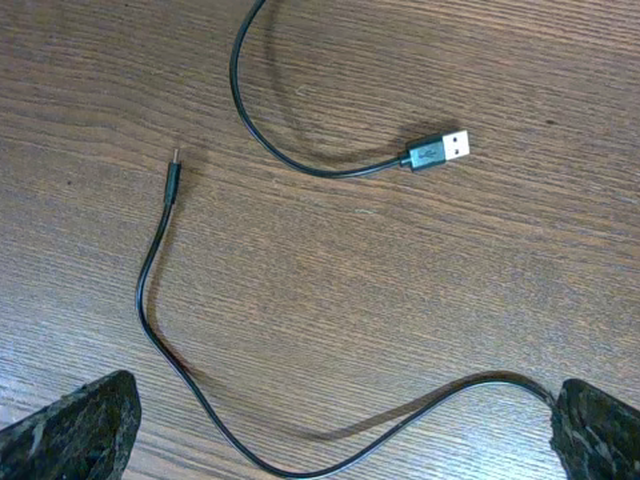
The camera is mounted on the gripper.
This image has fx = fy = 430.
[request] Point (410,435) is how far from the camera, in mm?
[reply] 214 mm
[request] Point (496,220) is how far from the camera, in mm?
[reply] 208 mm
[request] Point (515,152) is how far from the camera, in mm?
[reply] 206 mm
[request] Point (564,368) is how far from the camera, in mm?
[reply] 203 mm
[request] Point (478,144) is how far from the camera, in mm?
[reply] 209 mm
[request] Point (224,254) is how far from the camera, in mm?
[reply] 227 mm
